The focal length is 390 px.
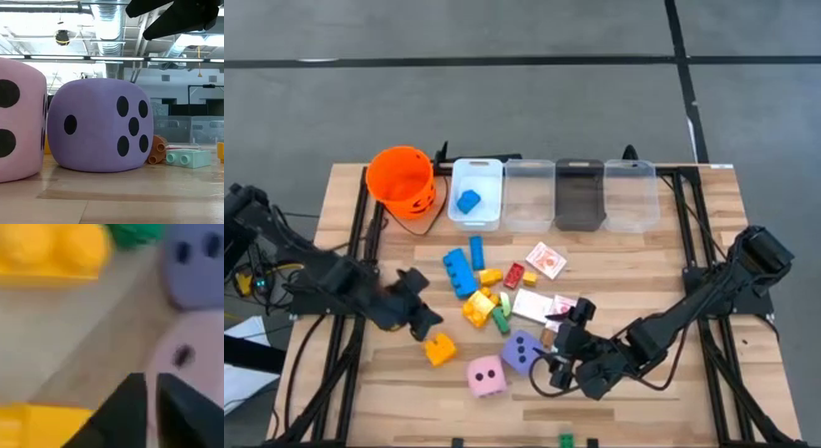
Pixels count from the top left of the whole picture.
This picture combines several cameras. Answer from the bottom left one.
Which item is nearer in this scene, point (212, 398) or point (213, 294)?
point (212, 398)

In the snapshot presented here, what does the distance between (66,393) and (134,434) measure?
180 mm

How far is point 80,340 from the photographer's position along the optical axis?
0.254m

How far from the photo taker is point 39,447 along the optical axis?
0.196 metres

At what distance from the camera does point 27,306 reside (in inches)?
9.20

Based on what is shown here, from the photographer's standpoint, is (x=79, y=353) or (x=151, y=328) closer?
(x=79, y=353)

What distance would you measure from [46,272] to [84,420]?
3.21 inches

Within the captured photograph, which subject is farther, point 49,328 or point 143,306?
point 143,306

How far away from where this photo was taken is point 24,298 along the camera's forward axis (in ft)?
0.762

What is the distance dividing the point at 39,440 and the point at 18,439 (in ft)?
0.035

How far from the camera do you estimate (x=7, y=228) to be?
172mm

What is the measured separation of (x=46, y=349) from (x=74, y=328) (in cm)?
2.4

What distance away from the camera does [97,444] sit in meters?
0.066

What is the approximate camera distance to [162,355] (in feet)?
0.884

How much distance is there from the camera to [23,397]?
23.0 centimetres

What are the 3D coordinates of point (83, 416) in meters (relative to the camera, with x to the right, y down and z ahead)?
(-0.016, 0.044, 0.214)

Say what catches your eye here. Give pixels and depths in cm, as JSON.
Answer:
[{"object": "yellow block", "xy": [22, 435], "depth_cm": 19.4}]

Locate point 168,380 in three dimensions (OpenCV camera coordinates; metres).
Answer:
(0.015, 0.011, 0.100)
